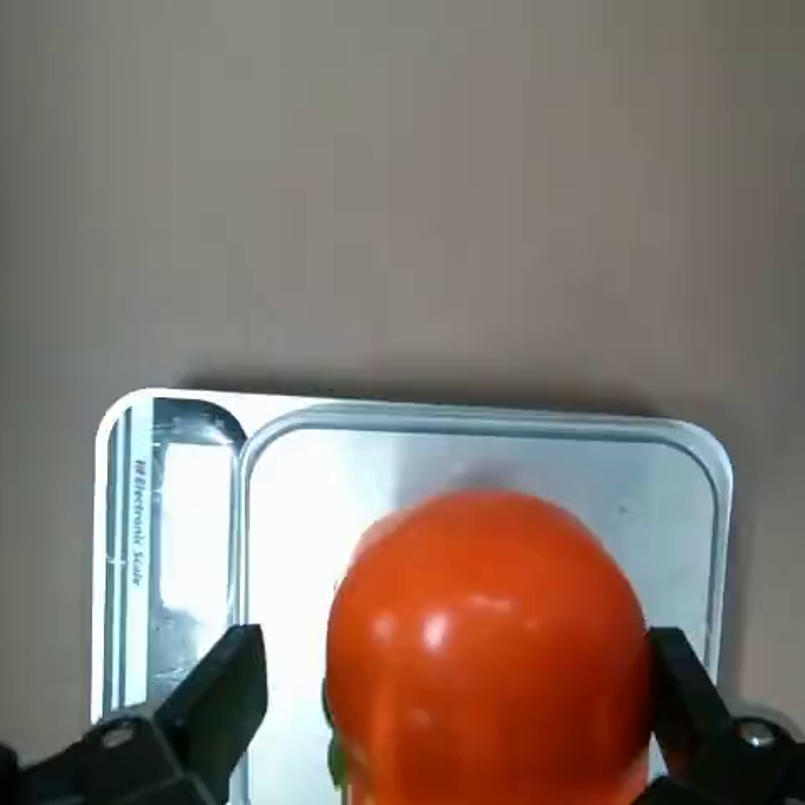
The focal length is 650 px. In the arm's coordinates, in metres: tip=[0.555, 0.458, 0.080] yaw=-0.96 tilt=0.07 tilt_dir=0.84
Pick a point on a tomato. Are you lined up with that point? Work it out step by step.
Tomato: pixel (487, 654)
Where the gripper would land: (461, 632)
Error right in the image ≈ 0.008 m
Error up in the image ≈ 0.011 m, after correcting for the viewing angle (in raw pixels, the point is below the landing spot)
Image right, in the arm's axes = (cos(yaw), sin(yaw)) = (cos(-0.96), sin(-0.96)) = (0.574, -0.819)
Image up, in the arm's axes = (-sin(yaw), cos(yaw)) = (0.819, 0.574)
Move = error right * image right + error up * image up = 0.008 * (0.574, -0.819) + 0.011 * (0.819, 0.574) = (0.014, 0.000) m
Target = tip + move = (0.555, 0.458) + (0.014, 0.000) = (0.569, 0.458) m
Distance to move = sqrt(0.014^2 + 0.000^2) = 0.014 m
Lined up (within 0.02 m)? 0.014 < 0.02, so yes
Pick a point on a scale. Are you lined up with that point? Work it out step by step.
Scale: pixel (301, 520)
Where the gripper would land: (461, 632)
Error right in the image ≈ -0.051 m
Error up in the image ≈ 0.018 m
Image right, in the arm's axes = (cos(yaw), sin(yaw)) = (cos(-0.96), sin(-0.96)) = (0.574, -0.819)
Image up, in the arm's axes = (-sin(yaw), cos(yaw)) = (0.819, 0.574)
Move = error right * image right + error up * image up = -0.051 * (0.574, -0.819) + 0.018 * (0.819, 0.574) = (-0.015, 0.052) m
Target = tip + move = (0.555, 0.458) + (-0.015, 0.052) = (0.540, 0.510) m
Distance to move = sqrt((-0.015)^2 + 0.052^2) = 0.054 m
Lined up (within 0.02 m)? 0.054 >= 0.02, so no
